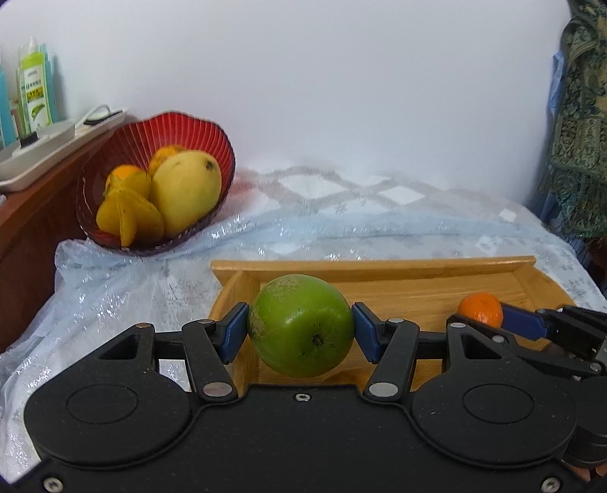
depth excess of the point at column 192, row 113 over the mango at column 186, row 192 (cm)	19.6
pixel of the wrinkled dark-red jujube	not in view
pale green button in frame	N
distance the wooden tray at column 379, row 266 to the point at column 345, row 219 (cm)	10.2
